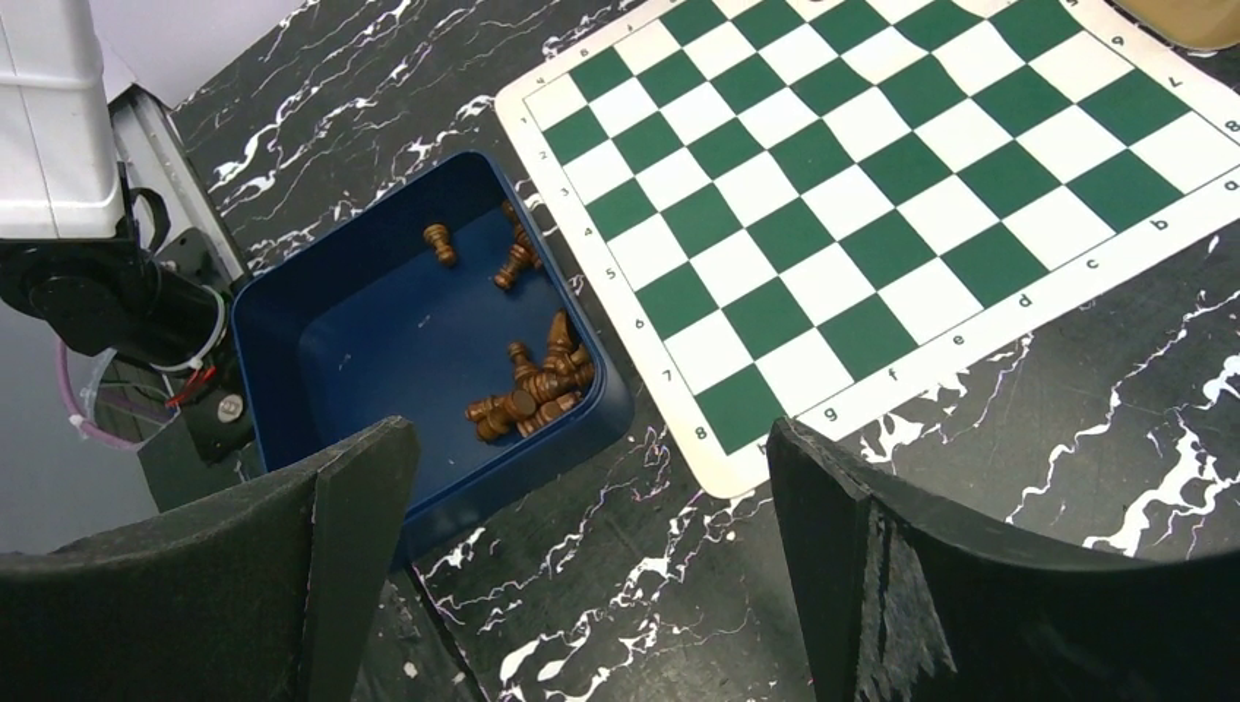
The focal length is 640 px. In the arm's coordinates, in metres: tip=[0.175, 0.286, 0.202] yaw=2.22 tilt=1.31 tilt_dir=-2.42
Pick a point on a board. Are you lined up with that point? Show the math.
Board: at (854, 182)
Where the gripper would land if it went straight down: (710, 541)
Error right in the picture ≈ 0.098 m
Error up in the picture ≈ 0.192 m
Picture right, in the arm's axes = (cos(yaw), sin(yaw)) = (cos(2.22), sin(2.22)) = (-0.605, 0.797)
Picture up, in the arm's axes = (-sin(yaw), cos(yaw)) = (-0.797, -0.605)
Move = error right × picture right + error up × picture up = 0.098 × (-0.605, 0.797) + 0.192 × (-0.797, -0.605) = (-0.212, -0.038) m
New position = tip + move = (0.175, 0.286) + (-0.212, -0.038) = (-0.037, 0.248) m
Length of the move = √((-0.212)² + (-0.038)²) = 0.215 m
Lined up (within 0.02 m)? 0.215 ≥ 0.02, so no
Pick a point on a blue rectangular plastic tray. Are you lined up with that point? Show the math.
Blue rectangular plastic tray: at (376, 332)
Where the gripper would land if it went straight down: (710, 541)
Error right in the picture ≈ -0.206 m
Error up in the picture ≈ 0.141 m
Picture right, in the arm's axes = (cos(yaw), sin(yaw)) = (cos(2.22), sin(2.22)) = (-0.605, 0.797)
Picture up, in the arm's axes = (-sin(yaw), cos(yaw)) = (-0.797, -0.605)
Move = error right × picture right + error up × picture up = -0.206 × (-0.605, 0.797) + 0.141 × (-0.797, -0.605) = (0.012, -0.249) m
New position = tip + move = (0.175, 0.286) + (0.012, -0.249) = (0.187, 0.037) m
Length of the move = √(0.012² + (-0.249)²) = 0.249 m
Lined up (within 0.02 m)? 0.249 ≥ 0.02, so no
